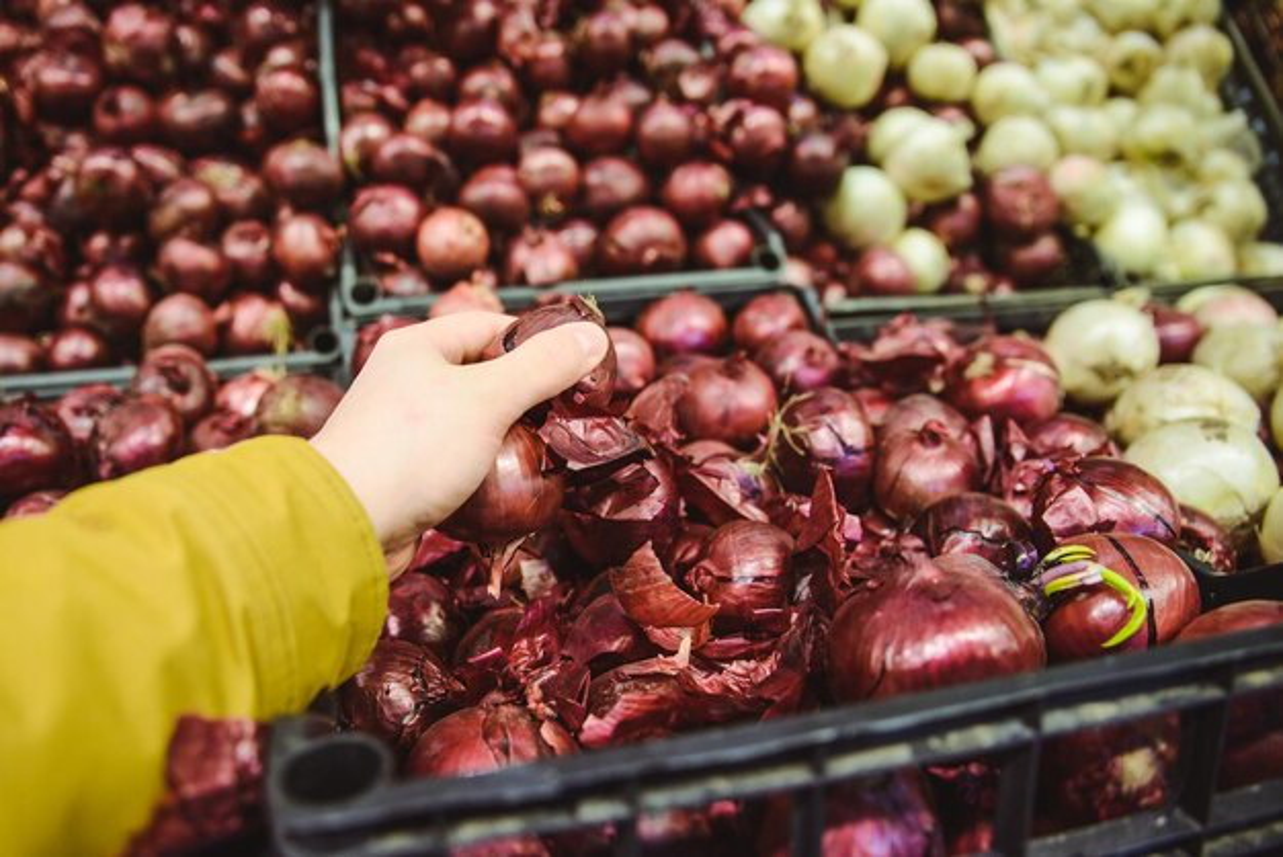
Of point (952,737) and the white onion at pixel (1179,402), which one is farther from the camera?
The white onion at pixel (1179,402).
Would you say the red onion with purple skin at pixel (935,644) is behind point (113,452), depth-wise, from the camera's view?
No.
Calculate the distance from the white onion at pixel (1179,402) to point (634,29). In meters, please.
0.601m.
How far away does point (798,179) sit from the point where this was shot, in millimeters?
1151mm.
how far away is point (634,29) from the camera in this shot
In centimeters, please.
118.8cm.
